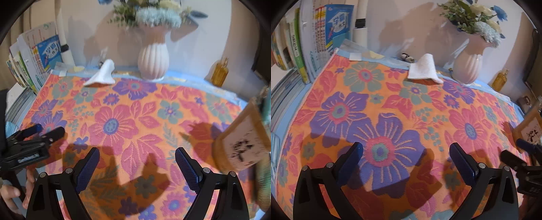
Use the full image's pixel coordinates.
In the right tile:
[INFO] the small white towel at <423, 69> to the spot at <381, 200> straight line: 25.8 cm
[INFO] larger camera distance the spot at <439, 57> or the small white towel at <423, 69>: the spot at <439, 57>
[INFO] measured depth of the ribbed pale vase at <469, 65>: 23.2 cm
[INFO] distance from the spot at <420, 116> to the floral cloth at <399, 108>: 3.8 cm
[INFO] camera-to-spot at <381, 200> distance: 8.2 cm
[INFO] the floral cloth at <399, 108> observed depth: 17.2 cm
[INFO] depth order the spot at <375, 151> vs the spot at <420, 116> - farther: the spot at <420, 116>
[INFO] spatial distance the spot at <439, 57> to the ribbed pale vase at <469, 65>: 13.8 cm
